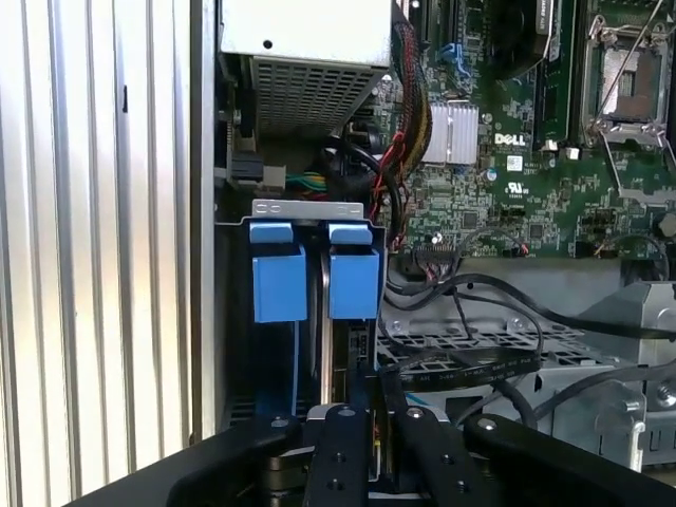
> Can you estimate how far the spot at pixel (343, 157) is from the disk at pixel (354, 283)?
roughly 119 mm
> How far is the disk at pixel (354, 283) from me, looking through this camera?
roughly 169 mm
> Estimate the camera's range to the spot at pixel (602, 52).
roughly 328 mm
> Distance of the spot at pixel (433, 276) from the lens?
roughly 316 mm
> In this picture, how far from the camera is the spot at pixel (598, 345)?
roughly 290 mm
